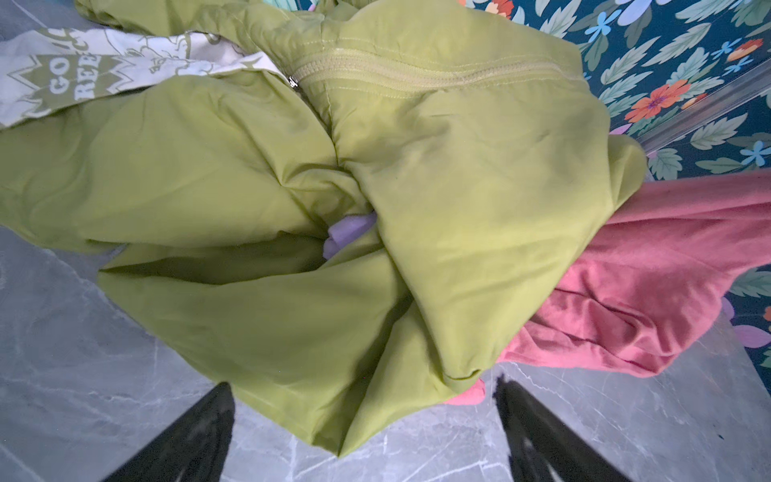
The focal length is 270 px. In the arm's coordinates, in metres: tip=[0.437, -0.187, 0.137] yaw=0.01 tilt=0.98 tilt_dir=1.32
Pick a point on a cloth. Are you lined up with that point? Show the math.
Cloth: pixel (646, 283)
Going straight down, the gripper lands at: (337, 397)
Error right in the image ≈ 0.202 m
Error up in the image ≈ 0.062 m
Image right, in the arm's axes = (cos(yaw), sin(yaw)) = (cos(0.01), sin(0.01)) = (1.000, 0.010)
Image up, in the arm's axes = (-sin(yaw), cos(yaw)) = (-0.010, 1.000)
Move = error right × image right + error up × image up = 0.202 × (1.000, 0.010) + 0.062 × (-0.010, 1.000) = (0.201, 0.064) m
Goal = tip + move = (0.437, -0.187) + (0.201, 0.064) = (0.638, -0.123) m
Length of the move = √(0.201² + 0.064²) = 0.211 m
Lined up (within 0.02 m)? 0.211 ≥ 0.02, so no
